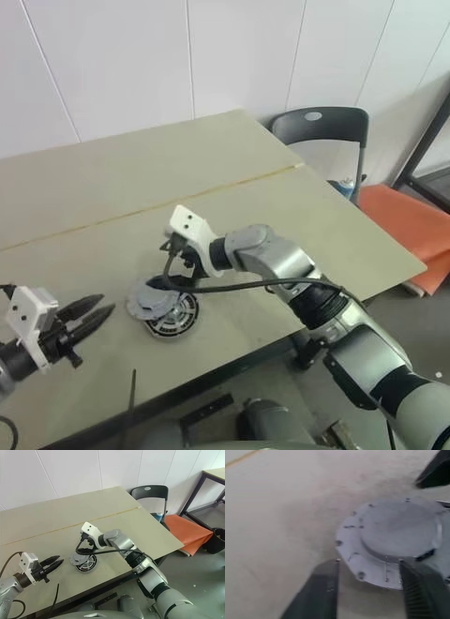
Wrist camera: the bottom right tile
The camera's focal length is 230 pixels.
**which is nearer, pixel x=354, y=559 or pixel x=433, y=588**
Pixel x=433, y=588 is closest.

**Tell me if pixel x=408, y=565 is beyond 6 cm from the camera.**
Yes.

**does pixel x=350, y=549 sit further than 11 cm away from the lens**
Yes.

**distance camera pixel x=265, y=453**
Roughly 32.5 cm.

